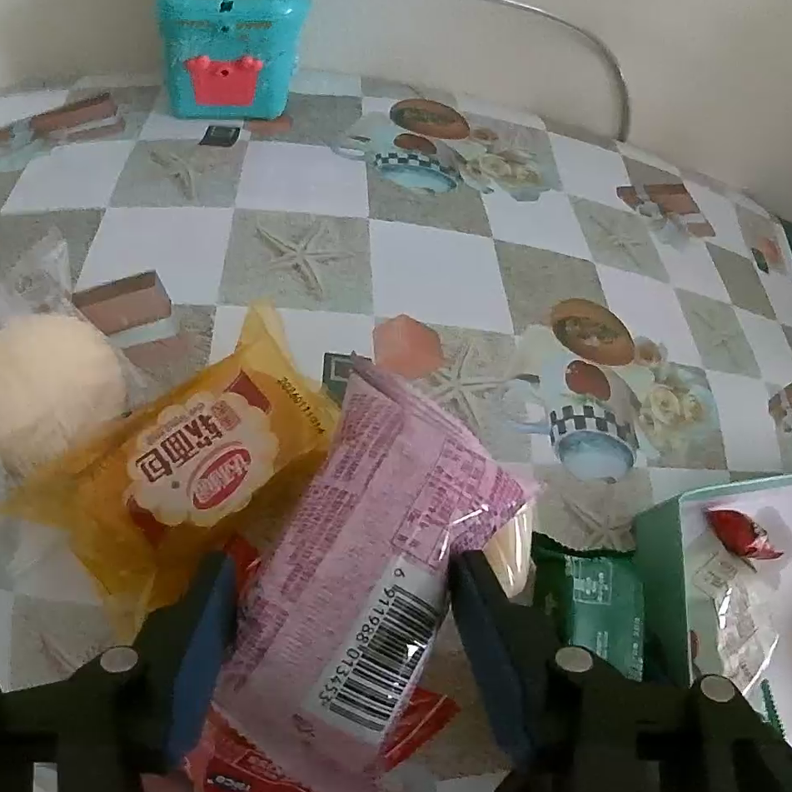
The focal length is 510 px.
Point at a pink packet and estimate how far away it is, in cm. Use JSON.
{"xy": [349, 601], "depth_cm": 10.3}
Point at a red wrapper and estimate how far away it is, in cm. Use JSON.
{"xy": [228, 767], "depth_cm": 11.4}
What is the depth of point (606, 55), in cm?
25.9
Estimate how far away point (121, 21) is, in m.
0.233
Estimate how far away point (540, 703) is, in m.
0.067
